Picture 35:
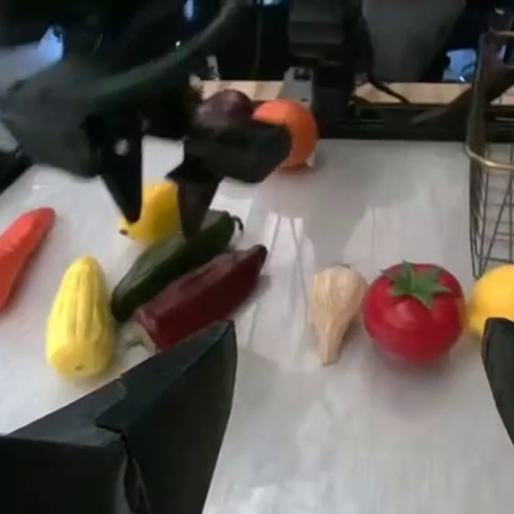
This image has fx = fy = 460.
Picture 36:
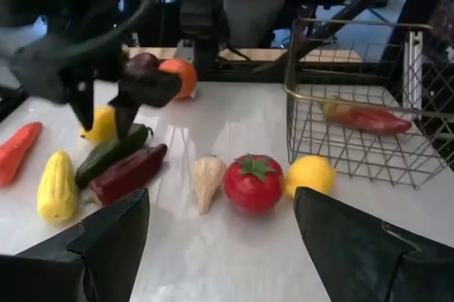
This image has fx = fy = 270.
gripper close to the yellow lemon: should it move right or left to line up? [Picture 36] right
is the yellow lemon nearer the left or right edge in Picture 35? right
